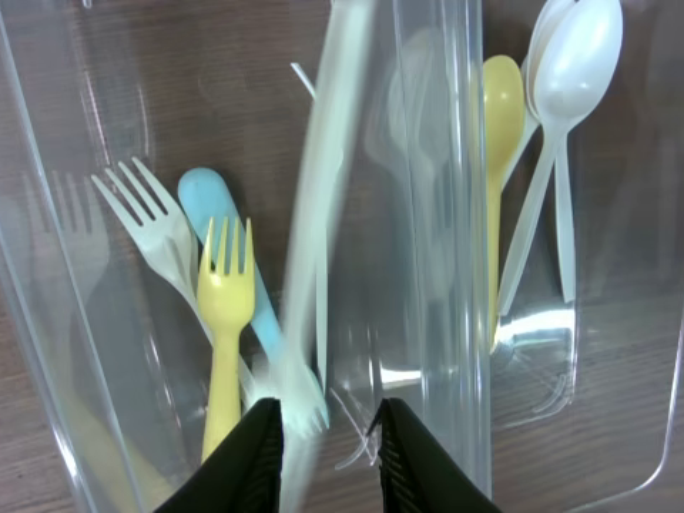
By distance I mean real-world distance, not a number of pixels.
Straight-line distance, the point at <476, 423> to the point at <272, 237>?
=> Approximately 175 mm
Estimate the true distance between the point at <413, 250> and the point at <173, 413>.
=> Approximately 155 mm
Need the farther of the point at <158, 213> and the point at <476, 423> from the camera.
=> The point at <476, 423>
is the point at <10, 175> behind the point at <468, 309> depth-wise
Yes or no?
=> No
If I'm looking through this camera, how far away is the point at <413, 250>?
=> Approximately 248 mm
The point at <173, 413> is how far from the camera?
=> Approximately 245 mm
